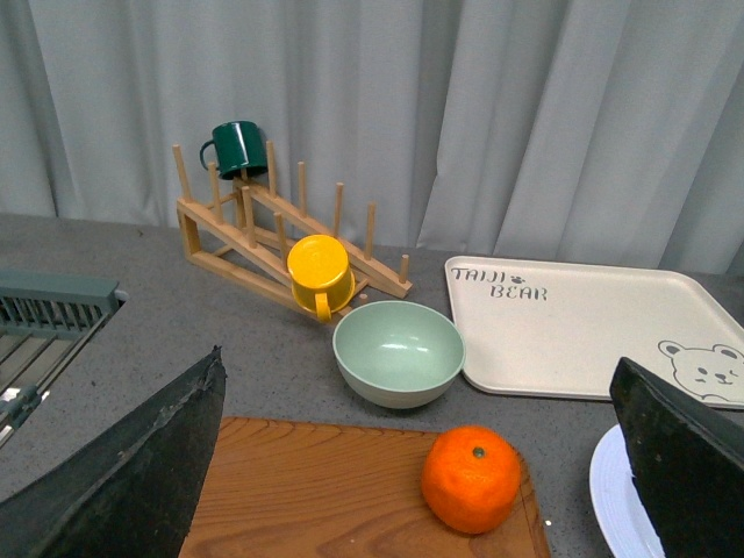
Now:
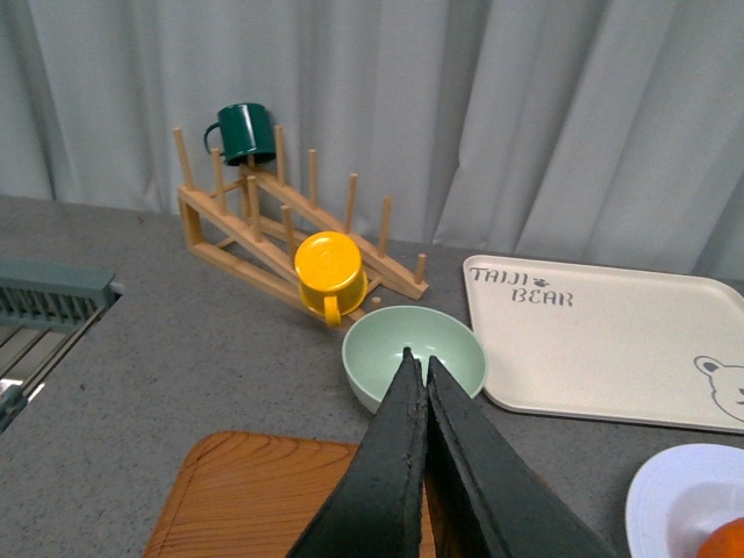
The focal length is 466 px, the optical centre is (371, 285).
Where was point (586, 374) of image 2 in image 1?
[559, 360]
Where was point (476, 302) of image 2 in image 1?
[456, 299]
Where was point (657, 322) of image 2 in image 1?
[625, 312]
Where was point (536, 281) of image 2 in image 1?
[513, 279]
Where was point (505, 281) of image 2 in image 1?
[484, 279]
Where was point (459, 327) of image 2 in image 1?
[440, 318]
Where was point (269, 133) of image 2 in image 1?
[260, 148]
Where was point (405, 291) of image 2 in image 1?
[390, 290]
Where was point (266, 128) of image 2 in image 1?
[258, 144]
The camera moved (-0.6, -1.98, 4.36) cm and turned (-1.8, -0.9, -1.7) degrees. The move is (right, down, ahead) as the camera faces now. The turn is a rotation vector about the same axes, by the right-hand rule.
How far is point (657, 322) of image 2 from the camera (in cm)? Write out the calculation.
Match in image 1: (625, 312)
Lens distortion: small
Without the rotation = (625, 312) rotated by (1.8, 0.9, 1.7) degrees = (633, 305)
Parallax in x = 633 - 657 = -24 px
Pixels from centre = 633 - 371 = 262 px
Depth = (focal length × move right - pixels from centre × move ahead) / parallax = (466 × (-0.6) - 262 × 4.36) / (-24) = (-279.6 - 1142.32) / (-24) = -1421.92 / (-24) = 59.2 cm
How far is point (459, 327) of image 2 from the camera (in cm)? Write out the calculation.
Match in image 1: (440, 318)
Lens distortion: small
Without the rotation = (440, 318) rotated by (1.8, 0.9, 1.7) degrees = (447, 306)
Parallax in y = 306 - 327 = -21 px
Pixels from centre = 306 - 285 = 21 px
Depth = (focal length × move down - pixels from centre × move ahead) / parallax = (466 × (-1.98) - 21 × 4.36) / (-21) = (-922.68 - 91.56) / (-21) = -1014.24 / (-21) = 48.3 cm
